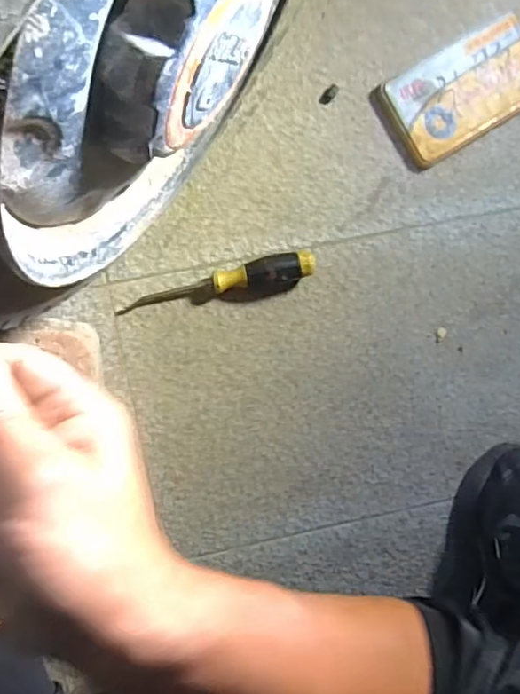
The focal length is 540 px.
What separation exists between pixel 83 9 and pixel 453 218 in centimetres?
46.7

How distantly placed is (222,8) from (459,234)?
40.3cm

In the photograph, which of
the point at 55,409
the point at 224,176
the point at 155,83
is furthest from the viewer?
the point at 224,176

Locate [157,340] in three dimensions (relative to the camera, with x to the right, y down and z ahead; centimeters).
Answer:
(-10.6, -0.7, 55.9)

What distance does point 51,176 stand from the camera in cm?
27.6

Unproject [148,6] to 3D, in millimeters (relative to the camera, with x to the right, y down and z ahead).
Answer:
(-52, -158, 249)

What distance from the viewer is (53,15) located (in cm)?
20.5

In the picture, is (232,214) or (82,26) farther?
(232,214)

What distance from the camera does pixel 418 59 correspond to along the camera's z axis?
56.3 centimetres

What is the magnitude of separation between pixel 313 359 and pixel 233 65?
321 mm

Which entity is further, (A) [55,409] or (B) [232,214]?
(B) [232,214]

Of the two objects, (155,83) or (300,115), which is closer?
(155,83)

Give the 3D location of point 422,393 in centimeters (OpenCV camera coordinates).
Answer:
(17.6, 5.1, 59.2)

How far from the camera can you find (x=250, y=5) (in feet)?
0.955

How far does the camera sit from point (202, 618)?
0.204m

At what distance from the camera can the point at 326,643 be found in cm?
24.3

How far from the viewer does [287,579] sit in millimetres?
579

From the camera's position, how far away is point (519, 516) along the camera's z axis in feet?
1.789

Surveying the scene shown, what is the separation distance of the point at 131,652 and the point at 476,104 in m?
0.595

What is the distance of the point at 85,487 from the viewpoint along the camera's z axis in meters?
0.186

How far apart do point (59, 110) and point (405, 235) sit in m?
0.419

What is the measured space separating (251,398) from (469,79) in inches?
16.03

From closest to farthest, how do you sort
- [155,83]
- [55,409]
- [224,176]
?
[55,409]
[155,83]
[224,176]
